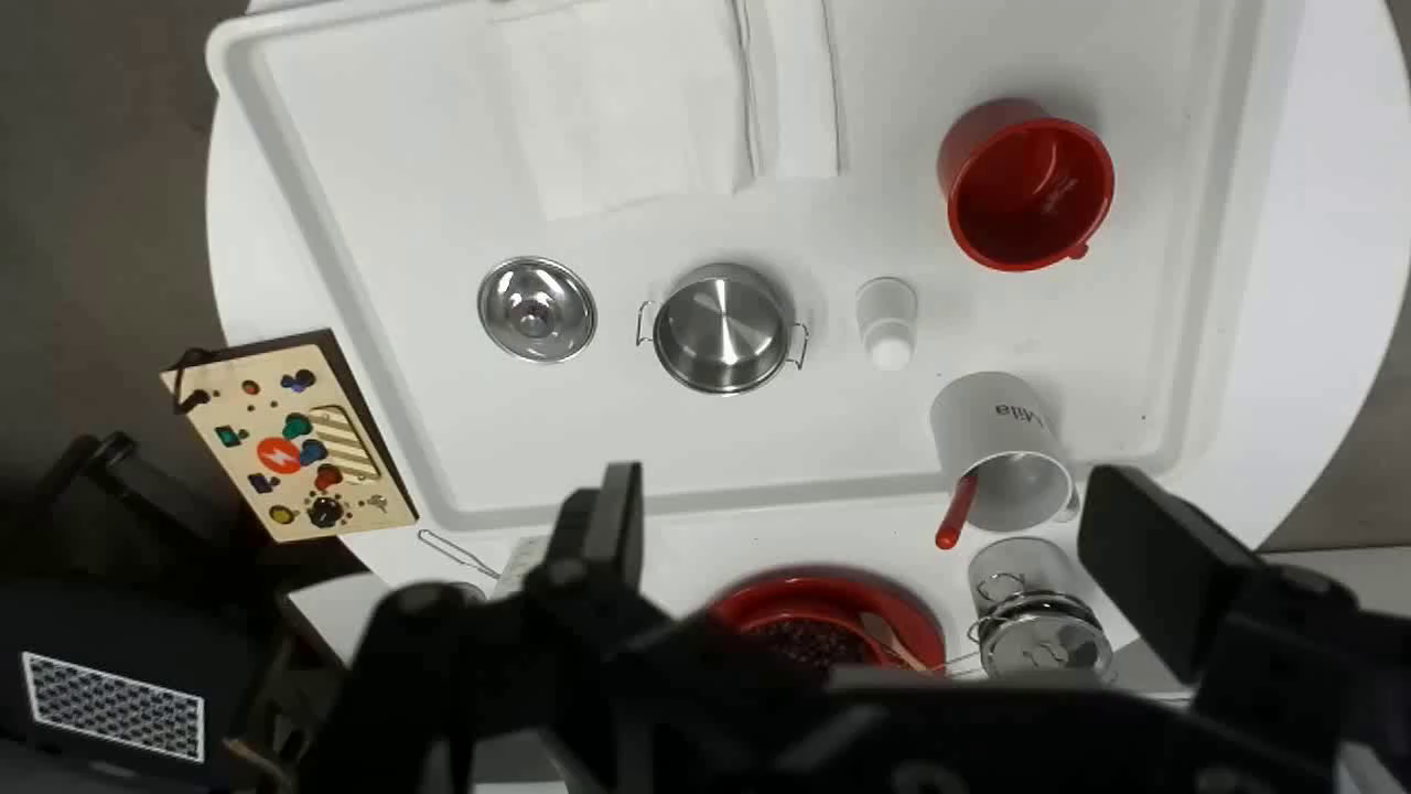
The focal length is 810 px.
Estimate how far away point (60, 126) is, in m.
1.306
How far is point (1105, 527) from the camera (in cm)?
15.1
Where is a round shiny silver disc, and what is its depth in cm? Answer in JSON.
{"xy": [536, 299], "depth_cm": 61.9}
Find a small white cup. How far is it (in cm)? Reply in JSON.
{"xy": [997, 442], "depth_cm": 56.1}
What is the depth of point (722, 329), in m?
0.607
